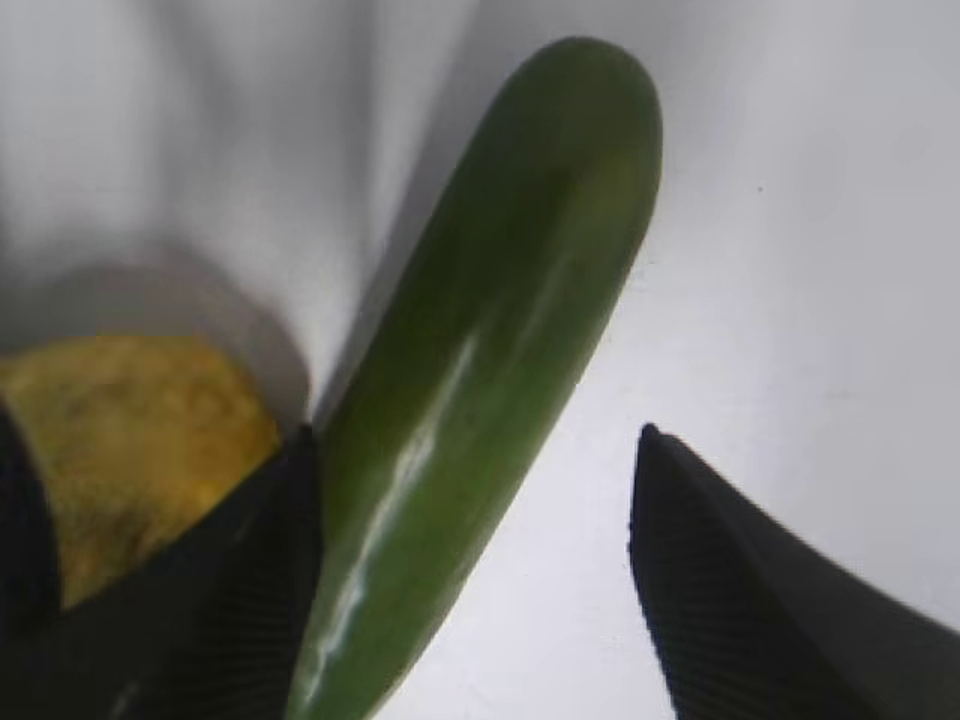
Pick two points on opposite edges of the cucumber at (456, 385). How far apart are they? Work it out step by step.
Physical size ≈ 4.4 cm
Edges: (370, 342), (549, 431)
Size in the image = √((549 - 370)² + (431 - 342)²) = 200 px
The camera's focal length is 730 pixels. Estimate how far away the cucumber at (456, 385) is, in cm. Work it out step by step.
Depth = focal length · physical size / size in the image = 730 · 4.4 / 200 = 16.1 cm
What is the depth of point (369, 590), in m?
0.16
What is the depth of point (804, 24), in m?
0.16
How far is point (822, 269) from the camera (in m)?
0.18
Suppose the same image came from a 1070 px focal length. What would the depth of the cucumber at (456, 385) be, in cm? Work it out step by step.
Depth = focal length · physical size / size in the image = 1070 · 4.4 / 200 = 23.5 cm
